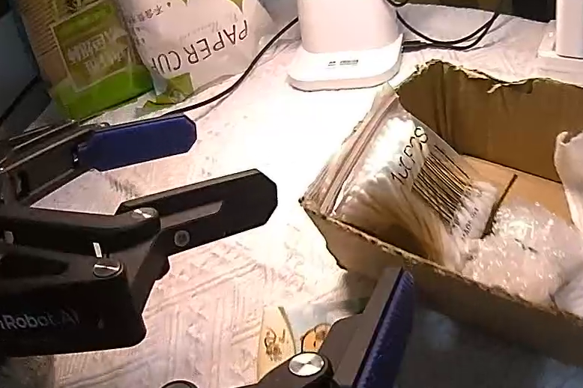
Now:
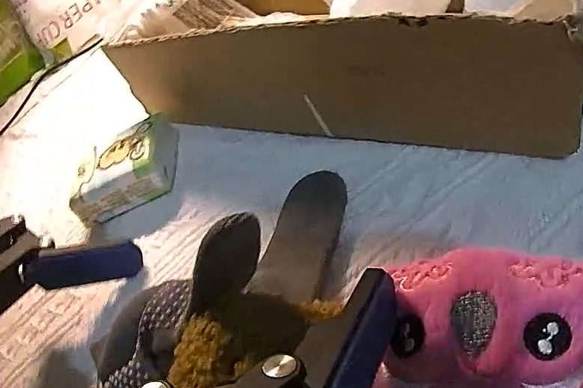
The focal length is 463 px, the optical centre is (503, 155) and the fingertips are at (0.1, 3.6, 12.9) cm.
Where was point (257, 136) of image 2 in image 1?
[503, 350]
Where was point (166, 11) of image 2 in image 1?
[403, 186]
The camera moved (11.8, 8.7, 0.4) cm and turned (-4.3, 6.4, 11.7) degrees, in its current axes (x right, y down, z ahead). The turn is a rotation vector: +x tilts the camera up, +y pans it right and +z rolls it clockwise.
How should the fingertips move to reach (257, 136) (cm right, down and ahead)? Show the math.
Match in image 1: (503, 350)
Lens distortion: too large to triangulate
Depth ≈ 21.0 cm
Right of the camera ≈ -12.4 cm
Down from the camera ≈ -1.0 cm
Offset = (right, down, depth) − fingertips = (-12.4, -1.0, 21.0) − (0.1, 3.6, 12.9) = (-12.5, -4.6, 8.1) cm
Between the fingers? no
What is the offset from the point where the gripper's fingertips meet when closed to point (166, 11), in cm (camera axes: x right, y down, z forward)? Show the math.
Match in image 1: (403, 186)
Lens distortion: too large to triangulate
Depth ≈ 19.3 cm
Right of the camera ≈ -18.3 cm
Down from the camera ≈ -7.8 cm
Offset = (right, down, depth) − fingertips = (-18.3, -7.8, 19.3) − (0.1, 3.6, 12.9) = (-18.4, -11.4, 6.4) cm
Between the fingers? no
